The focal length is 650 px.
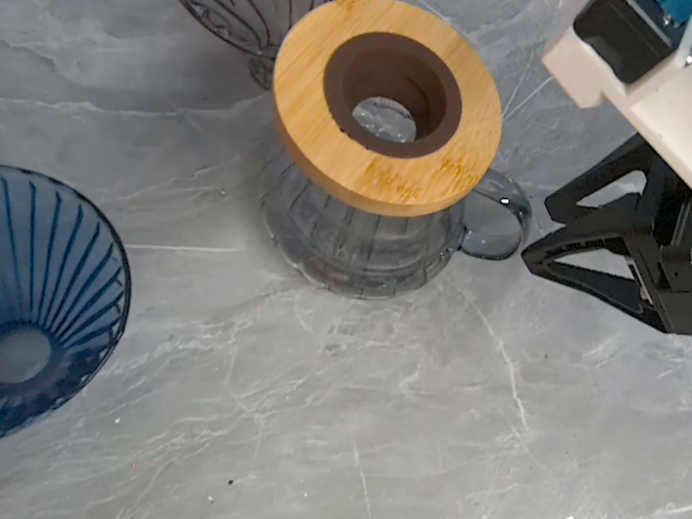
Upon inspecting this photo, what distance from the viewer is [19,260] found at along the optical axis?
315mm

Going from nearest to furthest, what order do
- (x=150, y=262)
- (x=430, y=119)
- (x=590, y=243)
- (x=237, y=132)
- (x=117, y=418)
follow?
(x=590, y=243) < (x=430, y=119) < (x=117, y=418) < (x=150, y=262) < (x=237, y=132)

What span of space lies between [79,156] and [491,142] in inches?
8.25

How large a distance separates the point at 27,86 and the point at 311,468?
0.752 feet

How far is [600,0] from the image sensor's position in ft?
0.670

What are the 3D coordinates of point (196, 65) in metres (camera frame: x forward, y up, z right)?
(0.405, 0.103, -0.078)

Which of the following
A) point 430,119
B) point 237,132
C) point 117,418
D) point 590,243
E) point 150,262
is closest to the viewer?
point 590,243

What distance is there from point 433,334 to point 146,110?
189mm

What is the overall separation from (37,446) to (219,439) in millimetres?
70

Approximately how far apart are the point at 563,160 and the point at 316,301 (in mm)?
189

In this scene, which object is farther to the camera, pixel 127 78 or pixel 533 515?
pixel 127 78

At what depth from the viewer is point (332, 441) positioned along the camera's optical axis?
0.344 meters

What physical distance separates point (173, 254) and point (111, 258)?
0.082 metres

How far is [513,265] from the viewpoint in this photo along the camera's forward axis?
0.392m

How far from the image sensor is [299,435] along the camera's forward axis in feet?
1.125

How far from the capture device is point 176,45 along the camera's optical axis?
0.407 m

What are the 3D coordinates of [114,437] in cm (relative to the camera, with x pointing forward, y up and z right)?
(33.5, -7.3, -9.5)

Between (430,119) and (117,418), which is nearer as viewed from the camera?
(430,119)

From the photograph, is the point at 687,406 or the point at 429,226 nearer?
the point at 429,226

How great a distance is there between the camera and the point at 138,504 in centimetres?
32.7

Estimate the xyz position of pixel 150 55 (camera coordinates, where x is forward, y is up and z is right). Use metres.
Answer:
(0.402, 0.105, -0.100)

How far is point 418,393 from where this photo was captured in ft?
1.173

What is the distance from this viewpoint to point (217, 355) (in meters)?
0.352
